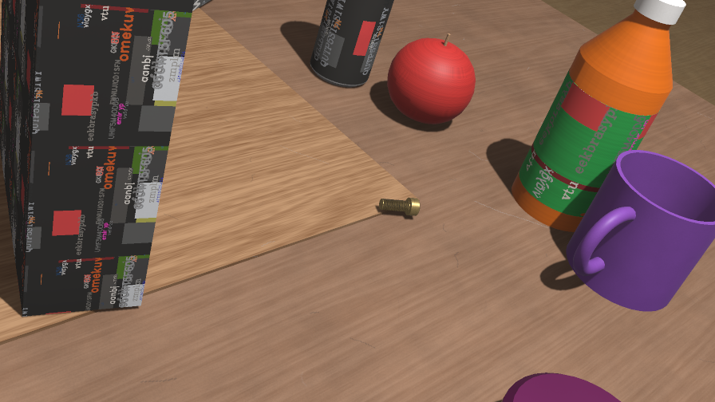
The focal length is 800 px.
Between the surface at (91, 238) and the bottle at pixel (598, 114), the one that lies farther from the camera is the bottle at pixel (598, 114).
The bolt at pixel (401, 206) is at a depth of 55 cm.
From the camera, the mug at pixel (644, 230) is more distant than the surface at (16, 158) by 12 cm.
